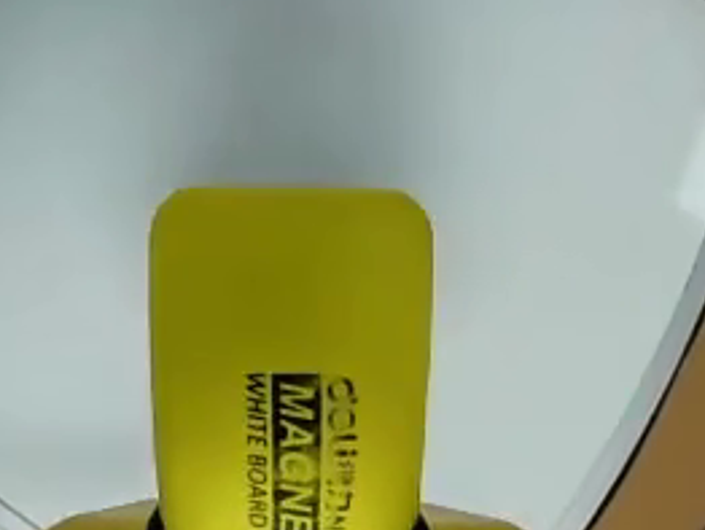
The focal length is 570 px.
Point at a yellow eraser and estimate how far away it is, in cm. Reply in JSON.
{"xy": [289, 294], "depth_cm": 9.2}
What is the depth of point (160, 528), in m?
0.094
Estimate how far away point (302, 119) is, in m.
0.237
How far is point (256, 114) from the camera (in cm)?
23.7
